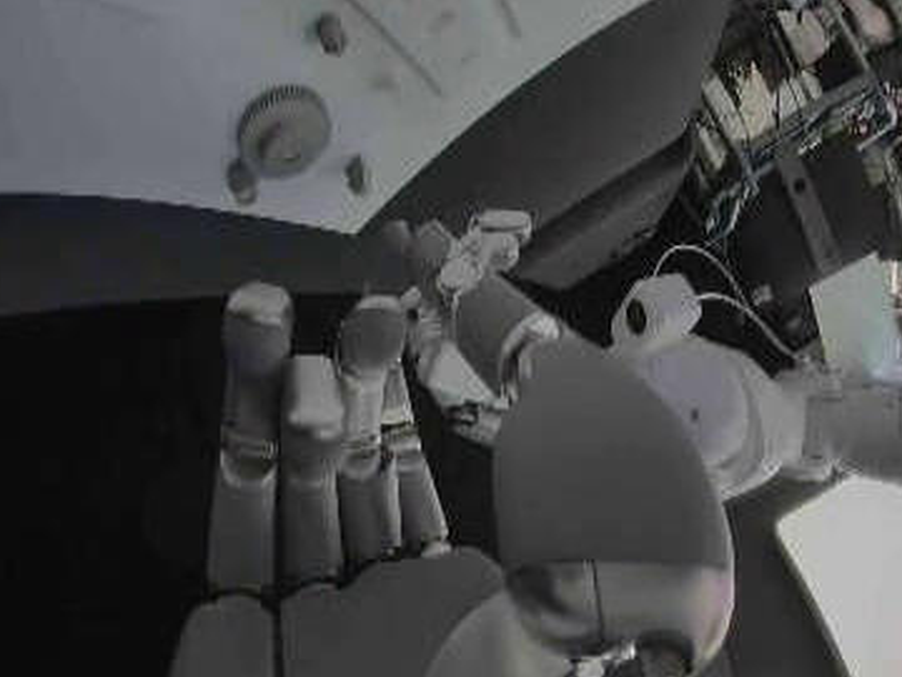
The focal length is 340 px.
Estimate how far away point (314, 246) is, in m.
0.341
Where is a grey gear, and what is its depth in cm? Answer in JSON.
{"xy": [279, 131], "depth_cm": 16.6}
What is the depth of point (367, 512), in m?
0.104
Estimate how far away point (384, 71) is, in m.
0.185
